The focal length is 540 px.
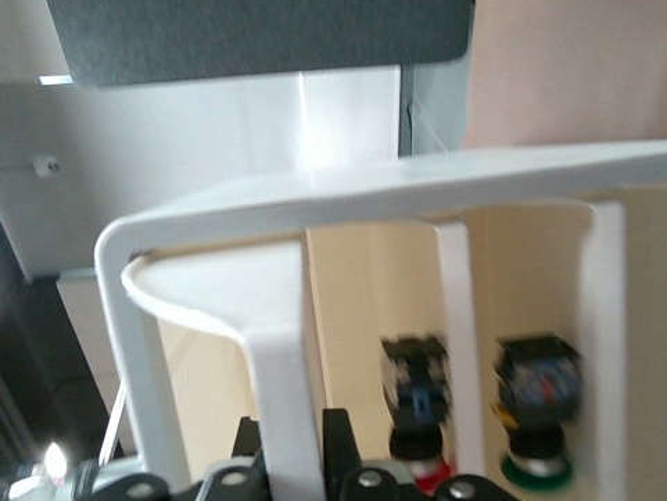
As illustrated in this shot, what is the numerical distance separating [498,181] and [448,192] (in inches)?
0.79

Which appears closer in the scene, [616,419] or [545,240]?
[616,419]

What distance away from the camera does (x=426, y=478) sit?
280 millimetres

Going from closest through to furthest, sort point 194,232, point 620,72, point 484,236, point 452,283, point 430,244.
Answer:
point 194,232 < point 452,283 < point 430,244 < point 484,236 < point 620,72

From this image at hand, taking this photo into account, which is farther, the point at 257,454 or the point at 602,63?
the point at 602,63

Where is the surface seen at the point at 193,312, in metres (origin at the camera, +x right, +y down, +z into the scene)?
(-0.036, 0.016, 0.139)

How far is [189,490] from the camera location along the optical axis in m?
0.12

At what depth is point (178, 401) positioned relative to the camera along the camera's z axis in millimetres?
230

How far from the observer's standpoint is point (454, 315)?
224 mm

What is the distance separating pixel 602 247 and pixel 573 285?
37mm

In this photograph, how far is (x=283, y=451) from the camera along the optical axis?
12.1cm

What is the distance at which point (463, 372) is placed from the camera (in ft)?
0.75

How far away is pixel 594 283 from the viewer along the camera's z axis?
9.24 inches

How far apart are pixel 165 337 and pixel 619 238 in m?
0.19

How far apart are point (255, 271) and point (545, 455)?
0.20 m

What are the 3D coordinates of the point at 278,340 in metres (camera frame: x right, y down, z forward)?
(-0.012, 0.020, 0.119)

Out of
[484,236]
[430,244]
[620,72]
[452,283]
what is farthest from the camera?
[620,72]

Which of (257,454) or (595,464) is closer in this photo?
(257,454)

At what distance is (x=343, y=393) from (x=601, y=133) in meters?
0.26

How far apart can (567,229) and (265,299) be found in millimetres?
169

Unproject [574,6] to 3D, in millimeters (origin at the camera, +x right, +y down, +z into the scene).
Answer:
(182, -184, 399)

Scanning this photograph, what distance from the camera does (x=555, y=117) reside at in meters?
0.45

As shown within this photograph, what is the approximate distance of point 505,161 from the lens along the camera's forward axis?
253 millimetres
